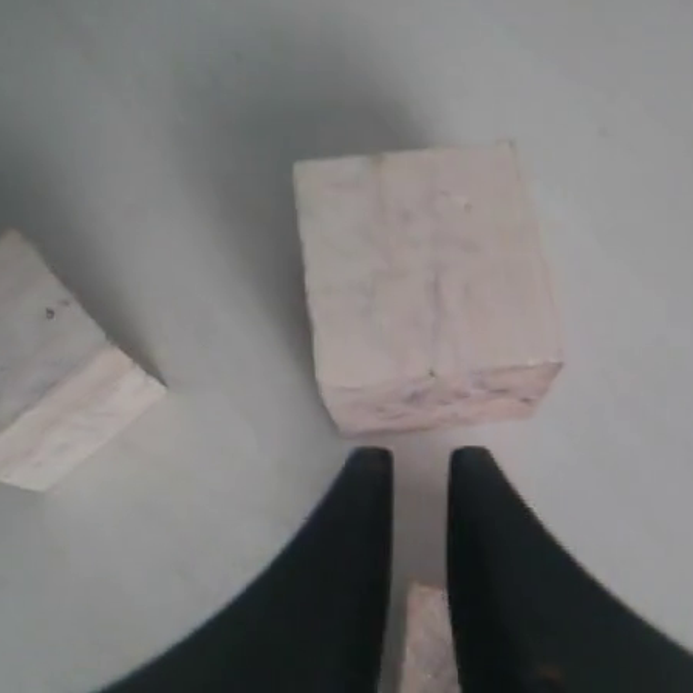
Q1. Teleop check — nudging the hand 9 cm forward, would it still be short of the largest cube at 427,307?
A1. yes

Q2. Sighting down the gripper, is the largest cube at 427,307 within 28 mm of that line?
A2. yes

